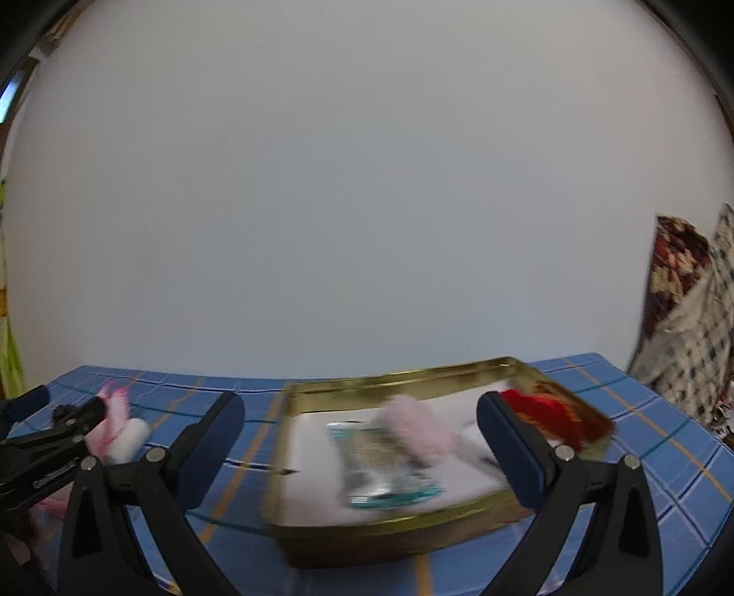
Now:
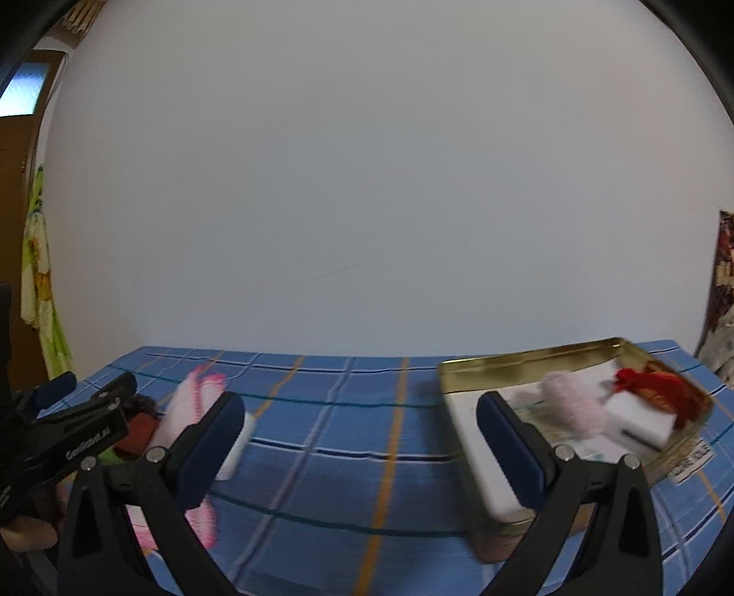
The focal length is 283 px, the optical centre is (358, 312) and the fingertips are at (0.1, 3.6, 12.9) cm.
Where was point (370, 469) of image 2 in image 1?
[224, 472]
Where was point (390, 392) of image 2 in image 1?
[263, 410]
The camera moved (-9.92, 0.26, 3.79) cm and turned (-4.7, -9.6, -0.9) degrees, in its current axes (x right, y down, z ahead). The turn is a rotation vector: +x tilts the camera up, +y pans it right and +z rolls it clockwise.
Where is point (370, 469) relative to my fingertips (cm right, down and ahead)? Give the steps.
Same point in image 1: (224, 472)
Lens distortion: too large to triangulate
Estimated depth ≈ 20.5 cm
Right of the camera ≈ 1.0 cm
Down from the camera ≈ 12.8 cm
From the fingertips = (right, down, depth) - fingertips = (1.0, 12.8, 20.5) - (0.1, 3.6, 12.9) = (0.9, 9.2, 7.6) cm
If I closed now, would that point be between the fingertips? no
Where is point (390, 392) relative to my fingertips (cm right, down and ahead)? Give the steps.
Same point in image 1: (263, 410)
Lens distortion: too large to triangulate
Estimated depth ≈ 31.1 cm
Right of the camera ≈ 3.7 cm
Down from the camera ≈ 9.1 cm
From the fingertips = (right, down, depth) - fingertips = (3.7, 9.1, 31.1) - (0.1, 3.6, 12.9) = (3.6, 5.5, 18.2) cm
If I closed now, would that point be between the fingertips? no
